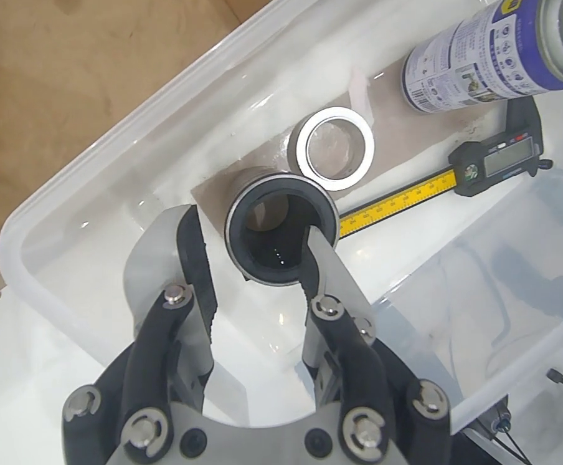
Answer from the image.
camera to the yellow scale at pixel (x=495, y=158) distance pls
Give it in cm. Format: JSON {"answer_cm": 20.6}
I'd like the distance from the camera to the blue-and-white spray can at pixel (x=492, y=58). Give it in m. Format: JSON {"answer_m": 0.128}
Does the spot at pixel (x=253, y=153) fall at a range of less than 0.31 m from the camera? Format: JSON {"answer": true}
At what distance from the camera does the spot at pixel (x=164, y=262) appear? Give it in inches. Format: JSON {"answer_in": 4.0}
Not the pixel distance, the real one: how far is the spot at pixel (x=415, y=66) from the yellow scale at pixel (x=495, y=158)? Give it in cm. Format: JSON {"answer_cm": 8.5}
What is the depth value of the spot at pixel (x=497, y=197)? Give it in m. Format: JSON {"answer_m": 0.236}
